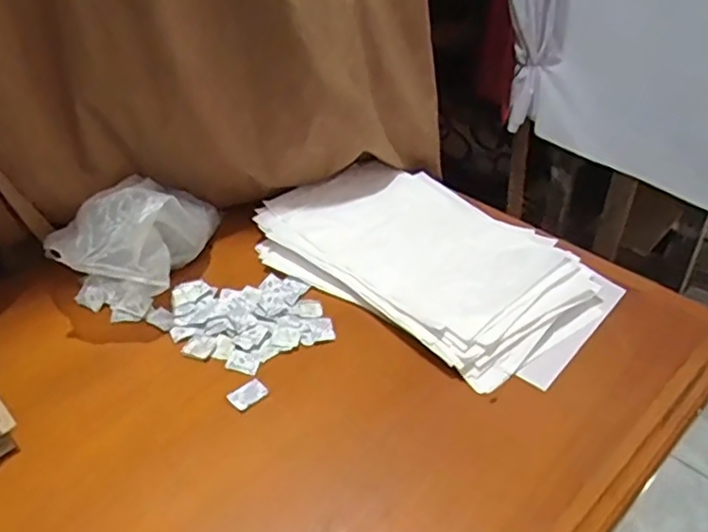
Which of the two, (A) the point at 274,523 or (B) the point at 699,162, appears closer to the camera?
(A) the point at 274,523

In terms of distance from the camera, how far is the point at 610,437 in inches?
28.40

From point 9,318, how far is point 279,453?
1.419ft

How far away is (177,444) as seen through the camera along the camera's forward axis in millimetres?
689

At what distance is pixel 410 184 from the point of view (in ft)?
3.40

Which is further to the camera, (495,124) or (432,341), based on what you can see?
(495,124)

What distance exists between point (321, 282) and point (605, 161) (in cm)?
66.8

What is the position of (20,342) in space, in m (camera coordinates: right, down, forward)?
(-0.428, 0.098, 0.821)

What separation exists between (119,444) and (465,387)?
38.4 cm

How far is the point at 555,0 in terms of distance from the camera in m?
1.15

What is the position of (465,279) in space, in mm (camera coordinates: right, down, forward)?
(147, 17, 876)

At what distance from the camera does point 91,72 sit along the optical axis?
2.578 feet

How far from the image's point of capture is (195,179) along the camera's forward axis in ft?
3.10

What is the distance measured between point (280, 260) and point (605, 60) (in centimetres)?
61.9

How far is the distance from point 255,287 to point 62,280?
0.28 metres

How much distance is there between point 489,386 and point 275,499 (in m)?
0.27

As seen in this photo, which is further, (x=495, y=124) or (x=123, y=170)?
(x=495, y=124)

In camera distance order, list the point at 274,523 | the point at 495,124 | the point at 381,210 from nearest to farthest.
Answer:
the point at 274,523 → the point at 381,210 → the point at 495,124

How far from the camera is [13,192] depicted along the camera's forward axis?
811 mm

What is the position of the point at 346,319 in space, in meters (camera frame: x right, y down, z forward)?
(-0.010, 0.069, 0.844)

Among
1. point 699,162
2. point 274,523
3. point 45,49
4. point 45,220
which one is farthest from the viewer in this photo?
point 699,162

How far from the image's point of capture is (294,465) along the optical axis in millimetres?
686

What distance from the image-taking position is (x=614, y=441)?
718 millimetres
